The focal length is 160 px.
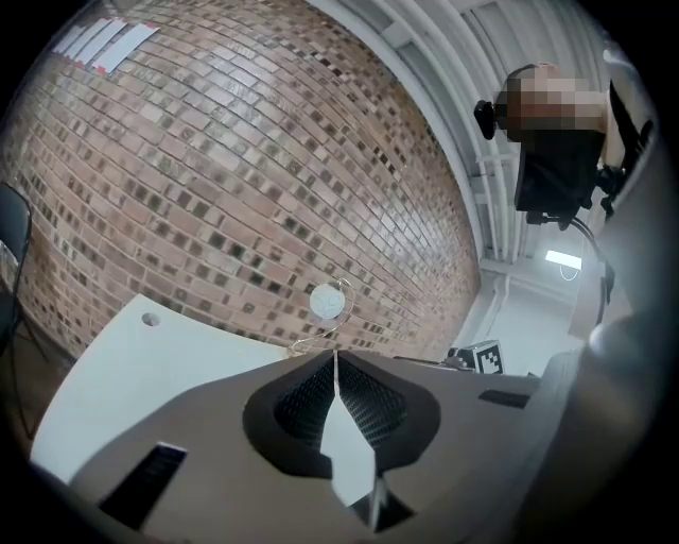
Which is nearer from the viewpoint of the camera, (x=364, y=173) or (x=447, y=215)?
(x=364, y=173)

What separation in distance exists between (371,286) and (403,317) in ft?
1.64

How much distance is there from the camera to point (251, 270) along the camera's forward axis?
55.4 centimetres

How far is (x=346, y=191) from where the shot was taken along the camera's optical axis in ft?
2.15

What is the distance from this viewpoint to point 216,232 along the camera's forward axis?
462 mm

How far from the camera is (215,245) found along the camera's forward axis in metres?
0.47

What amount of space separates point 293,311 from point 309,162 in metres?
0.62

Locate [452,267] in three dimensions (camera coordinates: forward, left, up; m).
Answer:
(1.408, -1.186, 0.020)

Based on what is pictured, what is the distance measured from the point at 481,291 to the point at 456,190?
248.5 cm

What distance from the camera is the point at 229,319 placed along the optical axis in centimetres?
55.3

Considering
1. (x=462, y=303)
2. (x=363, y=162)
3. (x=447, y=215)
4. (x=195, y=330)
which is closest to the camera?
(x=195, y=330)

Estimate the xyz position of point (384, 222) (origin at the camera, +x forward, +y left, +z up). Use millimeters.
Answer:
(804, -259, 246)

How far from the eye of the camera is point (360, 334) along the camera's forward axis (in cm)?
94.5

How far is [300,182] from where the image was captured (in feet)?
1.82

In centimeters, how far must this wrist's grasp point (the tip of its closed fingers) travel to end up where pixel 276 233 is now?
54.1

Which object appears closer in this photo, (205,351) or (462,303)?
(205,351)

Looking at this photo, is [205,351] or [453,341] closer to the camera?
[205,351]

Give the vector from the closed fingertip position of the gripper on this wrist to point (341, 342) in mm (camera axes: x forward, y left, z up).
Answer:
(773, -25, -375)

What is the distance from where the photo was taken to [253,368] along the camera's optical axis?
0.45 metres

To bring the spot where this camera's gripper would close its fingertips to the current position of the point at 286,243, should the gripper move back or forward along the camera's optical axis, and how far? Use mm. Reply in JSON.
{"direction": "forward", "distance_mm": 484}

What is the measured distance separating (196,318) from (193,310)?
34 millimetres

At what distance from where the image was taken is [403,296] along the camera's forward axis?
1.07m

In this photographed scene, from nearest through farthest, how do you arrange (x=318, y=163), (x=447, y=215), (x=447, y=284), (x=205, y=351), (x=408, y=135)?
(x=205, y=351), (x=318, y=163), (x=408, y=135), (x=447, y=215), (x=447, y=284)

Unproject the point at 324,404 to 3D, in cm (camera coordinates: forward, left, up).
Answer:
(8.1, 0.7, -8.3)

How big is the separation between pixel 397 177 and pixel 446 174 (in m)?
0.64

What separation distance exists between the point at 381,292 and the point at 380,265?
17.9 centimetres

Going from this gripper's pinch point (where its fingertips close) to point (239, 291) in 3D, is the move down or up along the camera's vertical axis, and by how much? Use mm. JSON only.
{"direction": "down", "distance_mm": 32}
